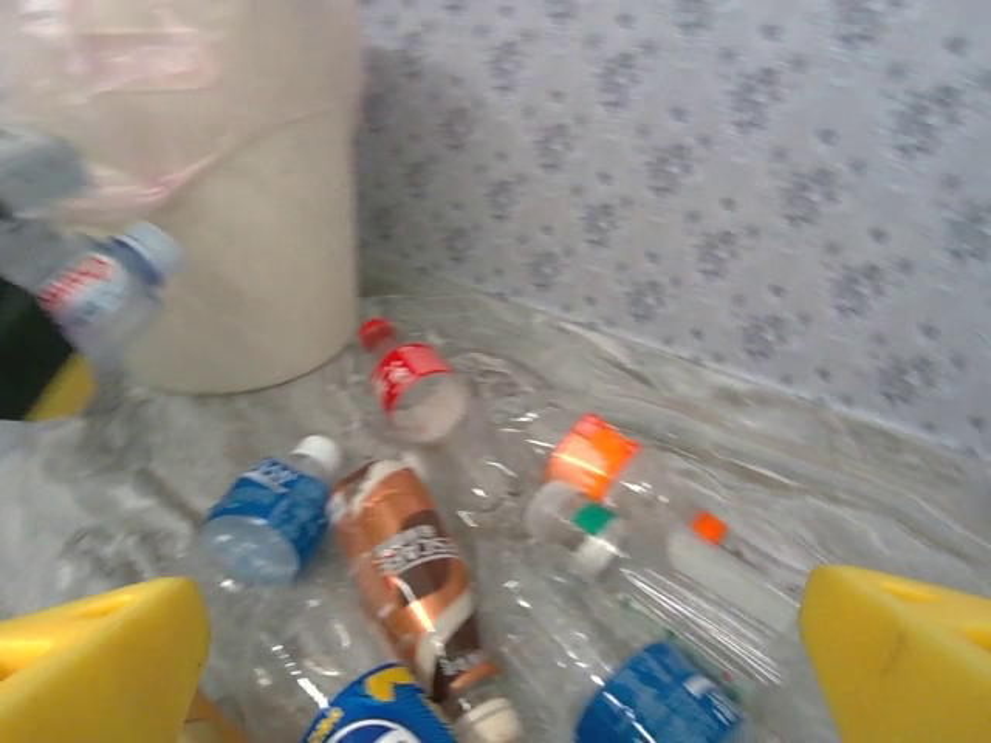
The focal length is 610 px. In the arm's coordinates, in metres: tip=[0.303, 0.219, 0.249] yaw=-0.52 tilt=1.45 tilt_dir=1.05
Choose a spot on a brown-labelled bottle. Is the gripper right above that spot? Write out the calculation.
Brown-labelled bottle: pixel (411, 581)
Spot straight below the gripper: below the image
Gap right in the image: about -0.042 m
Gap up in the image: about 0.142 m
Image right, in the arm's axes = (cos(yaw), sin(yaw)) = (cos(-0.52), sin(-0.52)) = (0.868, -0.497)
Image up, in the arm's axes = (-sin(yaw), cos(yaw)) = (0.497, 0.868)
Move = gap right * image right + gap up * image up = -0.042 * (0.868, -0.497) + 0.142 * (0.497, 0.868) = (0.034, 0.144) m
Target = tip + move = (0.303, 0.219) + (0.034, 0.144) = (0.337, 0.363) m
Distance to move = sqrt(0.034^2 + 0.144^2) = 0.148 m
Lined up (within 0.02 m)? 0.148 >= 0.02, so no
